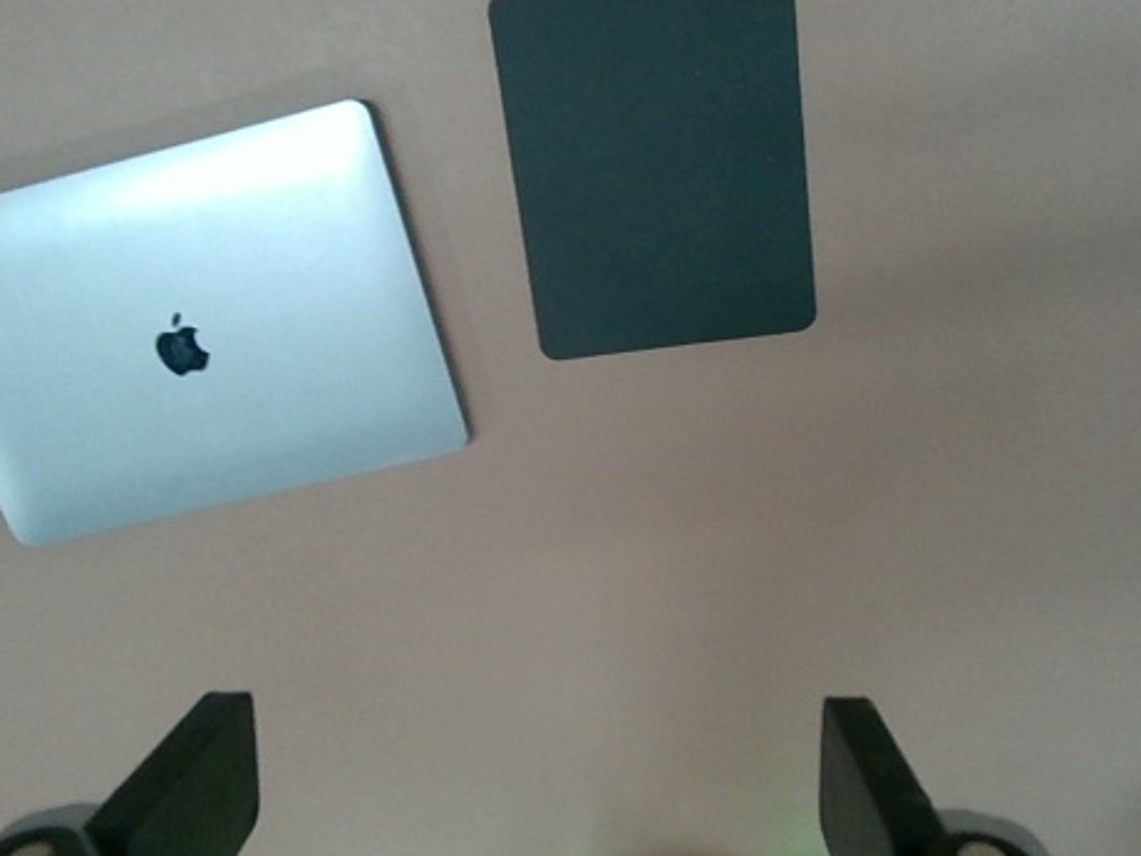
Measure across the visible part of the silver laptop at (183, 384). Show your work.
Physical span ≈ 21.2 cm
Opposite edges: (124, 163), (216, 505)
Span in pixels = sqrt((216 - 124)^2 + (505 - 163)^2) = 354 px
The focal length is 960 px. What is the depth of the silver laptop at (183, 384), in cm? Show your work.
Depth = focal length * physical span / span in pixels = 960 * 21.2 / 354 = 57.5 cm
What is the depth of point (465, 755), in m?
0.668
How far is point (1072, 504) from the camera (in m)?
0.602
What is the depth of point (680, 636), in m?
0.635
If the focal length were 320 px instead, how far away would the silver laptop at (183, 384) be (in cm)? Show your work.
Depth = focal length * physical span / span in pixels = 320 * 21.2 / 354 = 19.2 cm
